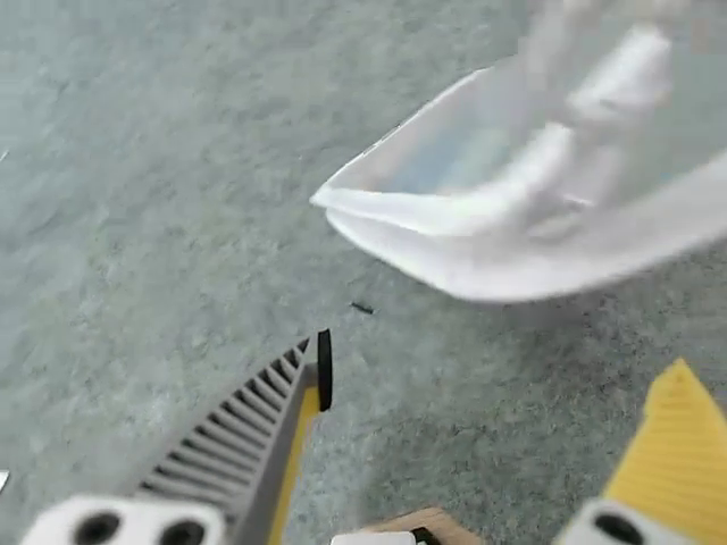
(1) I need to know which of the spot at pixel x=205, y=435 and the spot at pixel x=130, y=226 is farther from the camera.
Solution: The spot at pixel x=130, y=226.
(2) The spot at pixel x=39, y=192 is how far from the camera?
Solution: 303 mm.
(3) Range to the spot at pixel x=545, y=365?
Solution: 274 mm.
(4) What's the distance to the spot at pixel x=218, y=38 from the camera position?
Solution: 311 mm.
